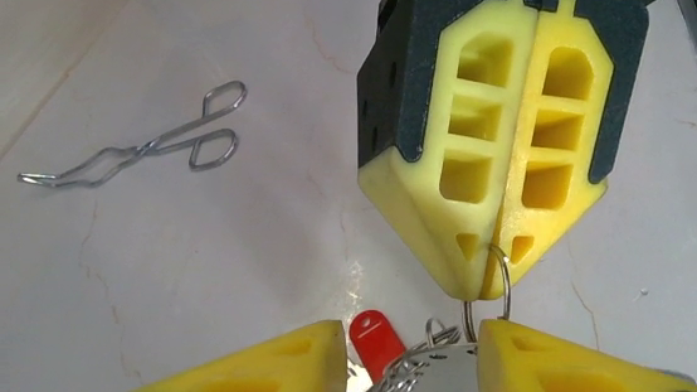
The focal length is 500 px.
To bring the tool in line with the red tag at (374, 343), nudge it left.
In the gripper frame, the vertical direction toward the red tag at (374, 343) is down.
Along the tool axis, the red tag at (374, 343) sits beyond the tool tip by 12.2 cm.
